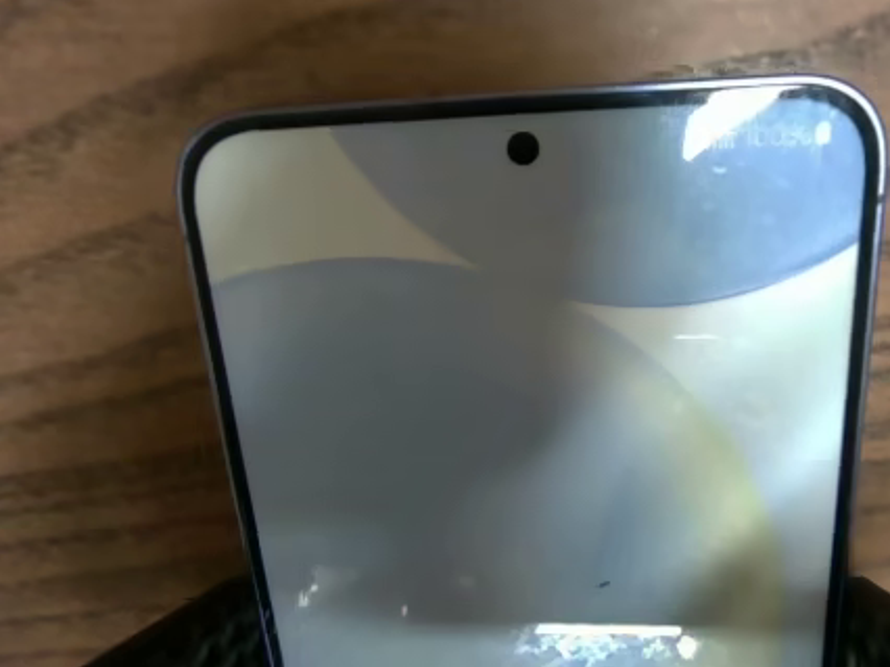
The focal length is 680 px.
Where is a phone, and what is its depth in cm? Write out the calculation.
Pixel: (537, 283)
Opposite edges: (220, 412), (861, 412)
Apparent span = 861 - 220 = 641 px
Physical span ≈ 7.6 cm
Depth = focal length × physical span / apparent span = 680 × 7.6 / 641 = 8.1 cm
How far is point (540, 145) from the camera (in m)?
0.071
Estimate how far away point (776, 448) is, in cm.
8.0
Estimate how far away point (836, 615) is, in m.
0.087
